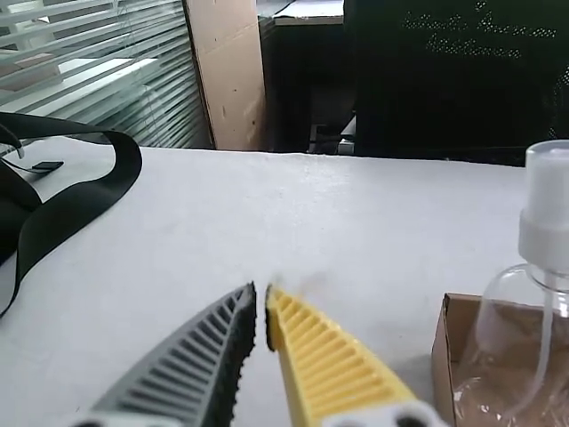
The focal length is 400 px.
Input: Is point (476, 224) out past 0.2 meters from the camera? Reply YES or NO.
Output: YES.
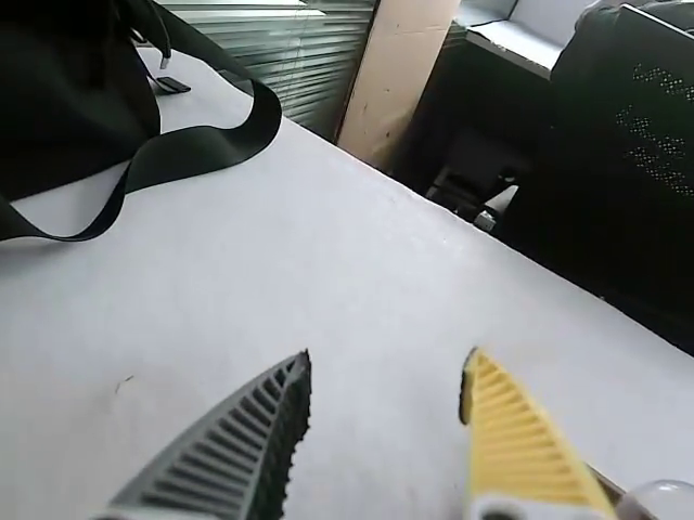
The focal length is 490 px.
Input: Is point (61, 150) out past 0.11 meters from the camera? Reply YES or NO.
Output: YES.
